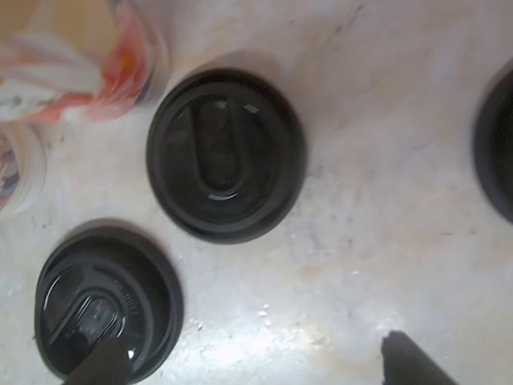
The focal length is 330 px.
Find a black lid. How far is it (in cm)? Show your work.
Pixel: (109, 305)
Edges: (35, 297), (183, 307)
Span in the image = sqrt((183 - 35)^2 + (307 - 297)^2) = 148 px
Physical span: about 8.7 cm
Distance = focal length * physical span / span in the image = 330 * 8.7 / 148 = 19.4 cm
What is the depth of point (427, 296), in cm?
18.3
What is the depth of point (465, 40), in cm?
17.1
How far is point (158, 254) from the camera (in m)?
0.193
